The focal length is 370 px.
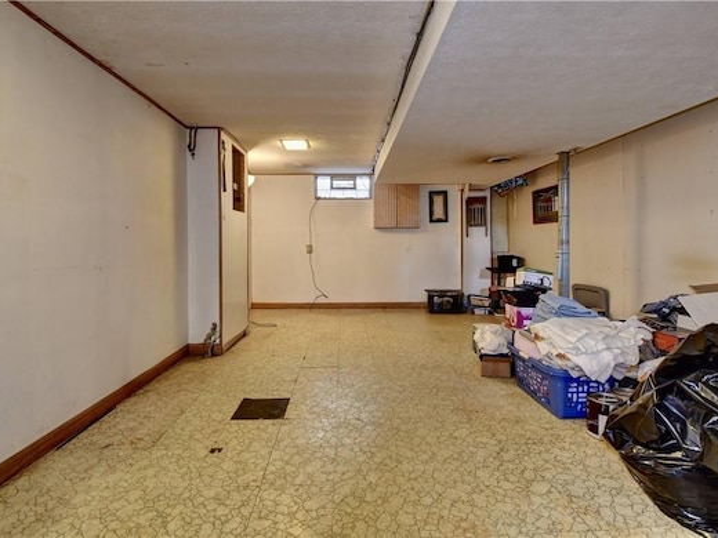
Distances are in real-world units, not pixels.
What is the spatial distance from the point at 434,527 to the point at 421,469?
37 centimetres

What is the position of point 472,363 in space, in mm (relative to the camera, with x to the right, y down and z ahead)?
(1037, 864, 3409)

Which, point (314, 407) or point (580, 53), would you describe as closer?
point (580, 53)

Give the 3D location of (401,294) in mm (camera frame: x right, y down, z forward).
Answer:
(729, 447, 6485)

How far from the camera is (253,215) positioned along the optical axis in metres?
6.37

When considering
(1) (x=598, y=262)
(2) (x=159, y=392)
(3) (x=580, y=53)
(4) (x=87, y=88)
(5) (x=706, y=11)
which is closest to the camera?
(5) (x=706, y=11)

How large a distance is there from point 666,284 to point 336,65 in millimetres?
3065

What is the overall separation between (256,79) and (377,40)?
94 centimetres

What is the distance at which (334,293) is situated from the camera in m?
6.47

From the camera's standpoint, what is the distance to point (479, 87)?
2170 mm

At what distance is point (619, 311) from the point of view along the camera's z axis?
358 centimetres

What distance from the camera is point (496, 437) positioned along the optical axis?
6.84 ft

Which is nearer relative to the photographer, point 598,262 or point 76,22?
point 76,22

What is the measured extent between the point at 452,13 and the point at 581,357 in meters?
1.95

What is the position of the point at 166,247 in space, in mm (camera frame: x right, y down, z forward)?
(-1705, -188, 3261)

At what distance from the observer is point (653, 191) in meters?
3.17

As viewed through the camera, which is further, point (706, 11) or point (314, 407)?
point (314, 407)

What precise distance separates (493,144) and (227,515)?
10.8 ft

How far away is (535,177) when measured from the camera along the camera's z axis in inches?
207

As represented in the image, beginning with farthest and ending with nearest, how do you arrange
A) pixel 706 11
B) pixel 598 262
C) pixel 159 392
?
pixel 598 262, pixel 159 392, pixel 706 11

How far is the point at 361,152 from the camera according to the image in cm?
478

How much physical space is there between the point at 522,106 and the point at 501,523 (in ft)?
7.77

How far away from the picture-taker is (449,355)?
368cm
